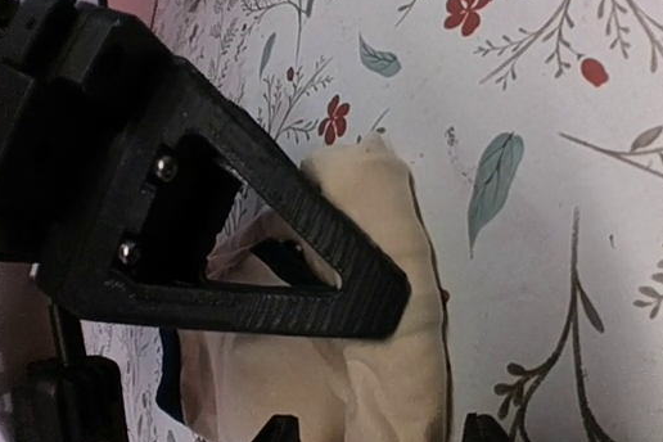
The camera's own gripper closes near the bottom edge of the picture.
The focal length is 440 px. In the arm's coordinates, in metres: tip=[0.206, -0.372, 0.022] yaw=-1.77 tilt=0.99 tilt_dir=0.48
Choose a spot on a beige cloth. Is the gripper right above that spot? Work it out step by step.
Beige cloth: pixel (368, 400)
Going straight down, the gripper lands at: (397, 431)
Gap right in the image ≈ -0.008 m
Gap up in the image ≈ 0.008 m
Image right, in the arm's axes = (cos(yaw), sin(yaw)) = (cos(-1.77), sin(-1.77)) = (-0.198, -0.980)
Image up, in the arm's axes = (-sin(yaw), cos(yaw)) = (0.980, -0.198)
Move = gap right × image right + gap up × image up = -0.008 × (-0.198, -0.980) + 0.008 × (0.980, -0.198) = (0.009, 0.006) m
Goal = tip + move = (0.206, -0.372) + (0.009, 0.006) = (0.215, -0.366) m
Length of the move = √(0.009² + 0.006²) = 0.011 m
Lined up (within 0.02 m)? 0.011 < 0.02, so yes
